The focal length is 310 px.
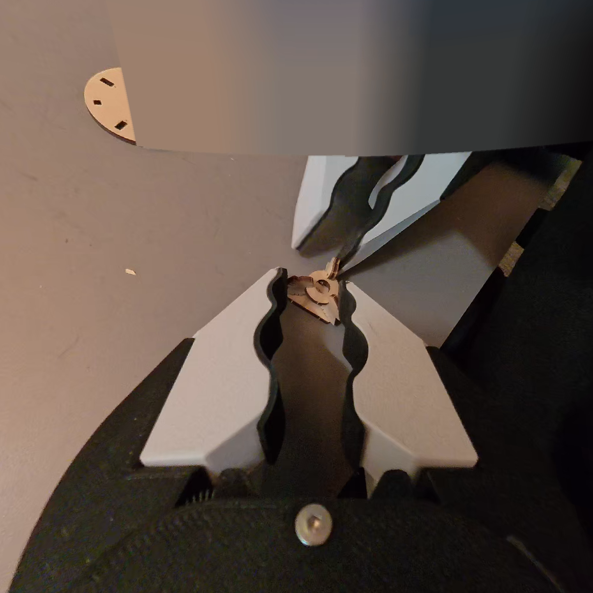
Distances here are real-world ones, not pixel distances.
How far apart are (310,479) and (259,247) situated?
112 mm

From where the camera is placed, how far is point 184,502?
5.7cm

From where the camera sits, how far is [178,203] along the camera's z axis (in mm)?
163

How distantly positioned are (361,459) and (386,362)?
26 millimetres

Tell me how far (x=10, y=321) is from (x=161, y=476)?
0.334 ft

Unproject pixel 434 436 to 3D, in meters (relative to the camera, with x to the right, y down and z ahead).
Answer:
(0.030, 0.030, 0.065)

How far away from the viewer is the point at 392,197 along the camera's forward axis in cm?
14.8

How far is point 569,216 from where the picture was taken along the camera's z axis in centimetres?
17.1

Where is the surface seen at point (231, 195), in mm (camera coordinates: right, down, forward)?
(-34, -54, 175)

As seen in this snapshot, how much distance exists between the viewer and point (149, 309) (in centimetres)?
13.8

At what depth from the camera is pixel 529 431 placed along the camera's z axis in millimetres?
141

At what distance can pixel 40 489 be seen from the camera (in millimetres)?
105

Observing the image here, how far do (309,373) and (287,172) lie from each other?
4.77 inches

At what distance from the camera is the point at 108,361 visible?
0.126 meters

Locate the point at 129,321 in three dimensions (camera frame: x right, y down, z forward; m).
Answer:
(-0.068, 0.010, 0.134)

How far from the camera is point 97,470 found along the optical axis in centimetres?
6.3

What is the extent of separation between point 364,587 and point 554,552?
32 millimetres

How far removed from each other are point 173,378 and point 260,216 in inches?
4.45
